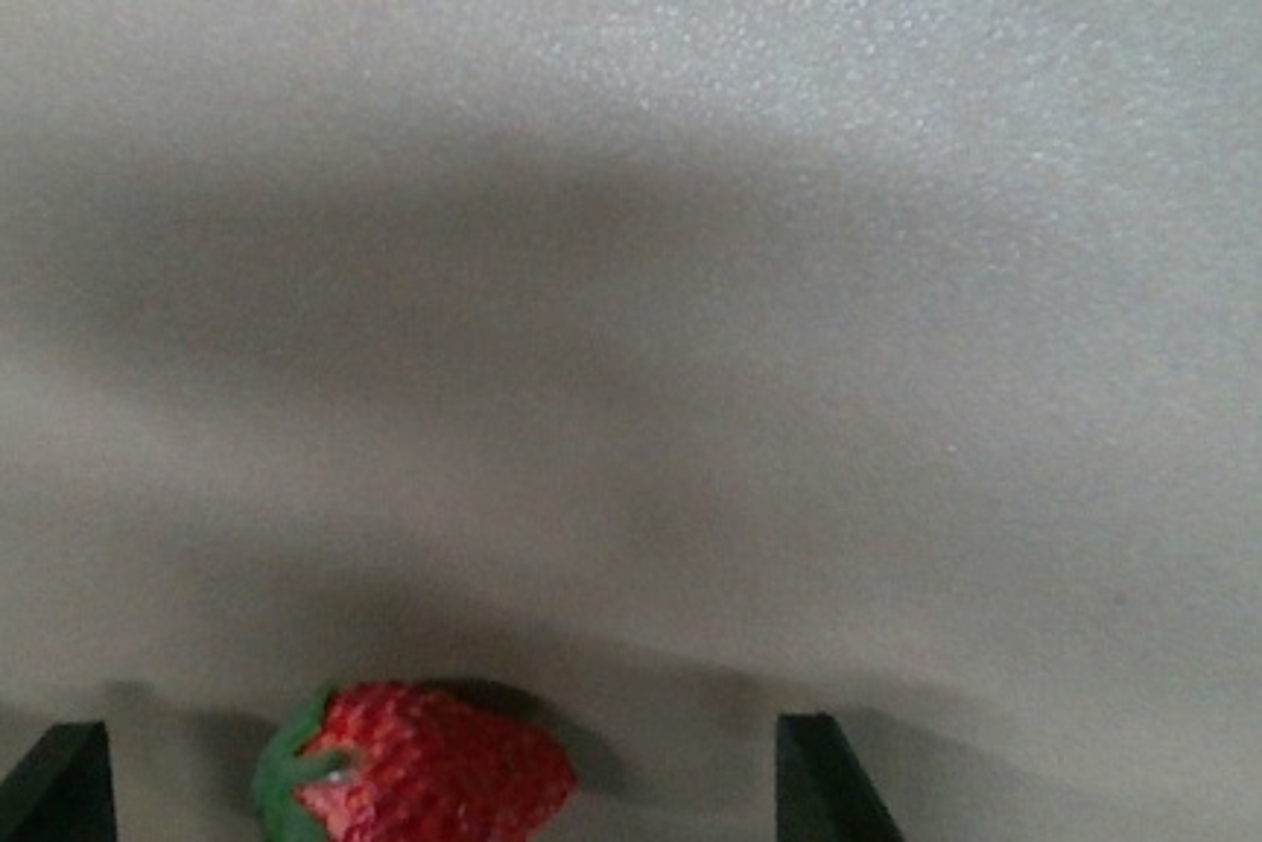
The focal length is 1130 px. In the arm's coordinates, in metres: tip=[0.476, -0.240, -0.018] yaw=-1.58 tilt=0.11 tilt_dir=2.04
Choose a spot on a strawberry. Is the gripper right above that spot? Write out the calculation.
Strawberry: at (401, 796)
Where the gripper would land: (446, 743)
Offset right in the picture ≈ -0.001 m
Offset up in the picture ≈ 0.008 m (as if seen from straight overhead; perspective puts the point's pixel below the landing spot)
Picture right, in the arm's axes = (cos(yaw), sin(yaw)) = (cos(-1.58), sin(-1.58)) = (-0.009, -1.000)
Picture up, in the arm's axes = (-sin(yaw), cos(yaw)) = (1.000, -0.009)
Move = offset right * picture right + offset up * picture up = -0.001 * (-0.009, -1.000) + 0.008 * (1.000, -0.009) = (0.008, 0.001) m
New position = tip + move = (0.476, -0.240) + (0.008, 0.001) = (0.484, -0.239) m
Distance to move = sqrt(0.008^2 + 0.001^2) = 0.008 m
Lined up (within 0.02 m)? 0.008 < 0.02, so yes
